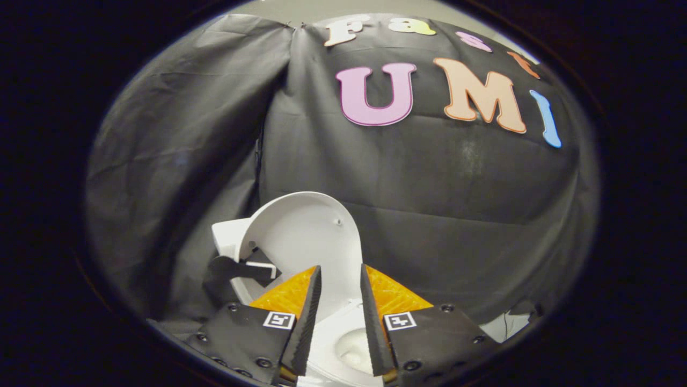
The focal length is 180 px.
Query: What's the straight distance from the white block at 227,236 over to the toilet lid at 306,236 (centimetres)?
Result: 15.6
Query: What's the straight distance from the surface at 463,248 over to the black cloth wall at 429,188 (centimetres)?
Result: 26.3
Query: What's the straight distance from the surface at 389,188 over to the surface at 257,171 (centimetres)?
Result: 56.8
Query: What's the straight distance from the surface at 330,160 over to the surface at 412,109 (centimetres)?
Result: 34.9
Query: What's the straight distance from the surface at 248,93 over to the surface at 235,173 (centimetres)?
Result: 39.8
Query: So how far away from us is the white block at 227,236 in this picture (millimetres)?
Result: 246
